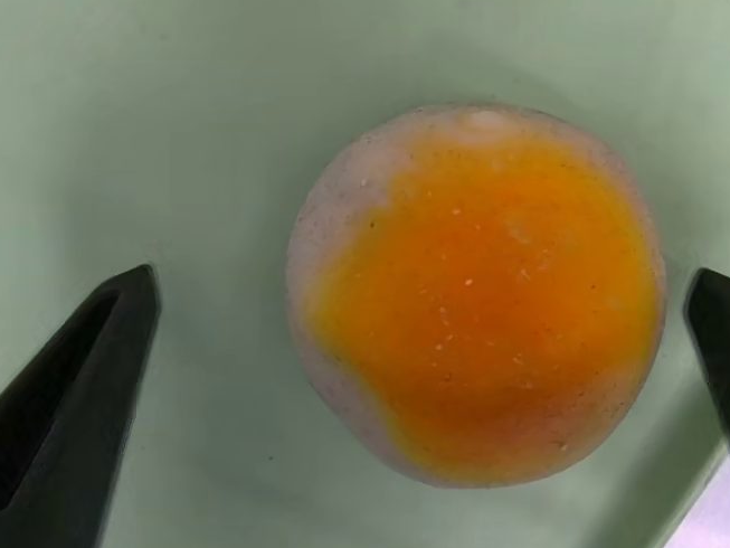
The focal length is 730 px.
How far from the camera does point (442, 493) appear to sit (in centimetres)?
14.9

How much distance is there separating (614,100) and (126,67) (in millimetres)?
87

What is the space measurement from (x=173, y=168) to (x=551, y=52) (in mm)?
71

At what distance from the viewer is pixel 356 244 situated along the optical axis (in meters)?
0.105

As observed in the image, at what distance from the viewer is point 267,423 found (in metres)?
0.147

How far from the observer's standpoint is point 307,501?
151mm

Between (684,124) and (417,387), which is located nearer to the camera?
(417,387)

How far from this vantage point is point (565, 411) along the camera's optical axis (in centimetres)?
10.7

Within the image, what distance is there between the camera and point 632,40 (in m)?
0.130

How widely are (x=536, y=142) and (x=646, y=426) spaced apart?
0.071 m

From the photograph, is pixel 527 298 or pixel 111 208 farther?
pixel 111 208

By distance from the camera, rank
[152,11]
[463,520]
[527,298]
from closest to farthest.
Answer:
[527,298] → [152,11] → [463,520]

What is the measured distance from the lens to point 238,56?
5.18 inches

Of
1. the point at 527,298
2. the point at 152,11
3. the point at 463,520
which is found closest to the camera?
the point at 527,298

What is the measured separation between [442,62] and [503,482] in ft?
0.240

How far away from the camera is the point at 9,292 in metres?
0.142

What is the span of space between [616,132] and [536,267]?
1.77 inches

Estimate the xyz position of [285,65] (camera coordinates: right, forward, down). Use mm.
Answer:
(-14, 132, -37)

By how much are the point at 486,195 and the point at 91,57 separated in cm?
7.8

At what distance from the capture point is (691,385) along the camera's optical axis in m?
0.142

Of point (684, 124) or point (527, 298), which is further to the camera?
point (684, 124)

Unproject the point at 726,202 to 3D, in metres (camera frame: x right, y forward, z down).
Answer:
(0.067, 0.135, -0.013)

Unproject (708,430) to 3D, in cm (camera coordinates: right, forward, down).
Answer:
(6.7, 14.0, 3.0)
